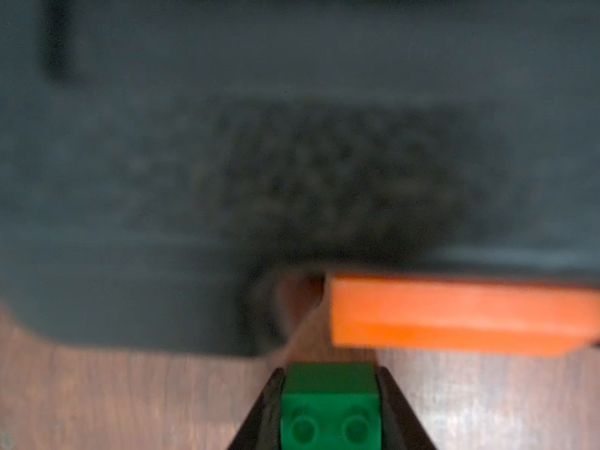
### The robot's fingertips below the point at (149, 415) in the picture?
no

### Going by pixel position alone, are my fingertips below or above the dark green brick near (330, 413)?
above

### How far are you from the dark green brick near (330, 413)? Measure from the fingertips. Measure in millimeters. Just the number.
15

